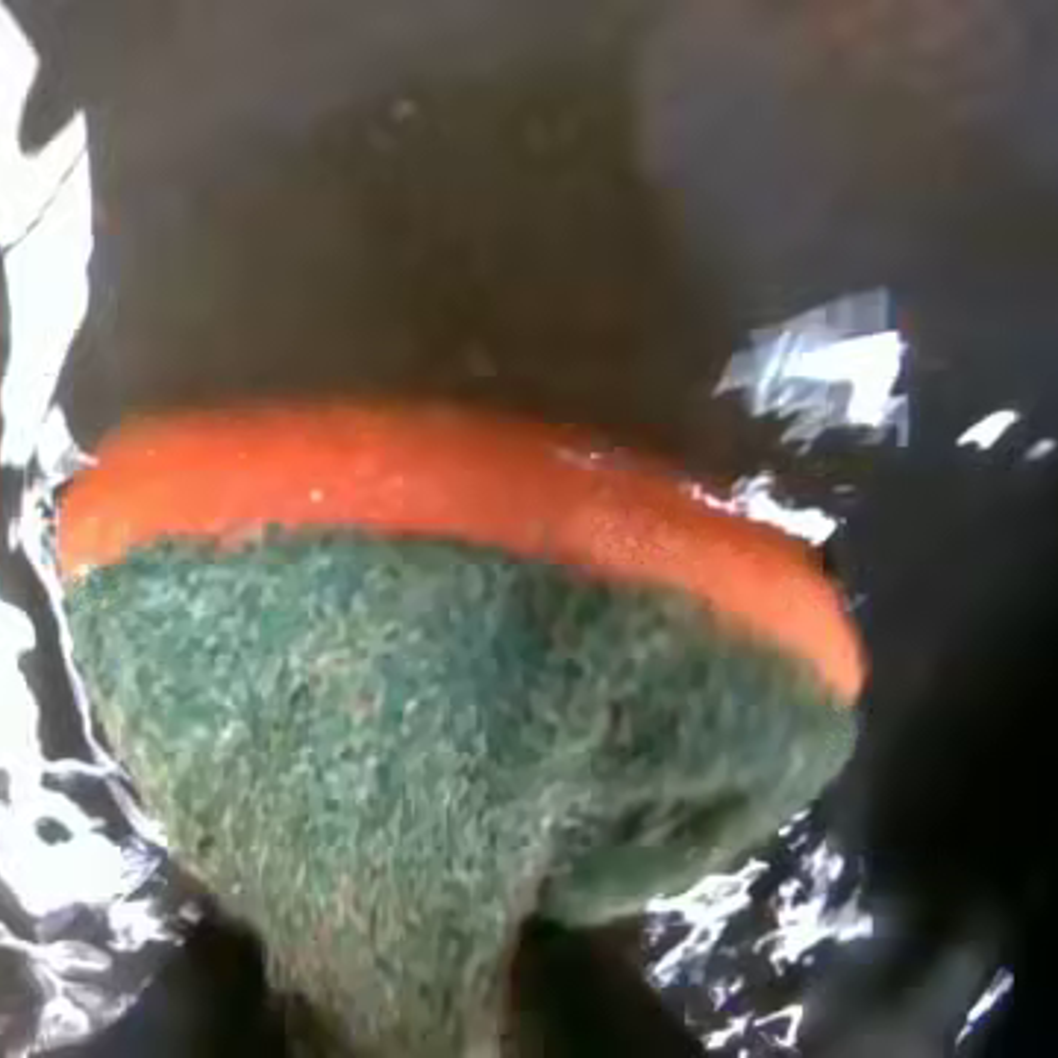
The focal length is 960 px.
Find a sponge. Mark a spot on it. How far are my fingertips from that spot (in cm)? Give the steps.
Where the fingertips would meet: pixel (397, 869), depth ~ 9.5 cm
Sponge: pixel (465, 715), depth ~ 7.0 cm
Ahead = object depth - fingertip depth = 7.0 - 9.5 = -2.5 cm
Right of the fingertips ~ 0.5 cm
Down from the fingertips ~ -2.0 cm
Straight-line distance = sqrt(ahead**2 + right**2 + down**2) = sqrt((-2.5)**2 + 0.5**2 + (-2.0)**2) = 3.2 cm
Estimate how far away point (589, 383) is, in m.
0.079
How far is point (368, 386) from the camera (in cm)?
7.7
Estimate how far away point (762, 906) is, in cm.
9.6
